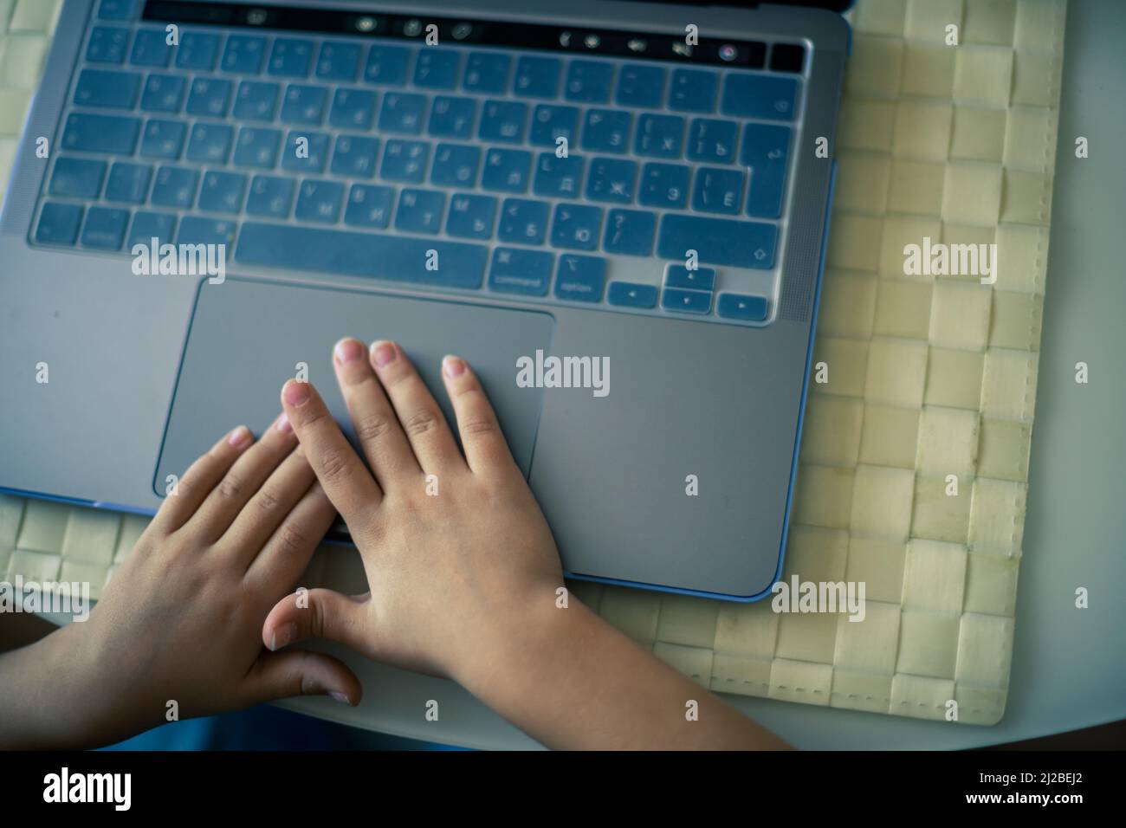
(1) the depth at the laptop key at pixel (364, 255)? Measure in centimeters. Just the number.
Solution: 38.3
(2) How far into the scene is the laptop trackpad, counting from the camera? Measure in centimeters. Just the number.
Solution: 38.0
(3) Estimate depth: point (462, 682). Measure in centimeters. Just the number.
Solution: 35.4
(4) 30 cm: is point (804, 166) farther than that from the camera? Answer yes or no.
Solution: yes
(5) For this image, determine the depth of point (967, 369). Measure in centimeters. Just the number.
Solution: 37.1
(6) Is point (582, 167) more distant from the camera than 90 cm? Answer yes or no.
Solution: no
